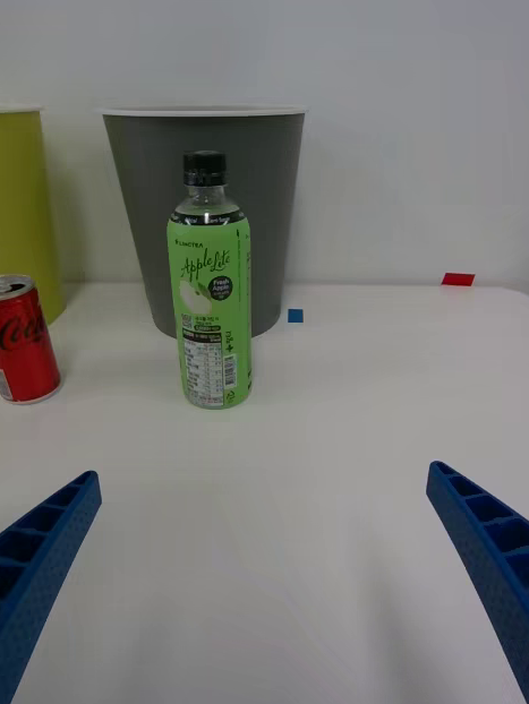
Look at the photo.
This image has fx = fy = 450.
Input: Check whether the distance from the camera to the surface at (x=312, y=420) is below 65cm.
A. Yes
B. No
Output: A
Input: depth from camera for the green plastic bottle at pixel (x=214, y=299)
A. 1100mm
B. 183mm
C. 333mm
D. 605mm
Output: C
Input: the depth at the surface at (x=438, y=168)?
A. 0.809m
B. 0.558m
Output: B
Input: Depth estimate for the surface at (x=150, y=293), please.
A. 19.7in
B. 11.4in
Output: A
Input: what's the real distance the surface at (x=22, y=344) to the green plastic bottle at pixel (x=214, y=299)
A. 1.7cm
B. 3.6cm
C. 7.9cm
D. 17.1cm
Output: D
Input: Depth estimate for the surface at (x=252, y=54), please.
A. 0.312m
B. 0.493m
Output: B
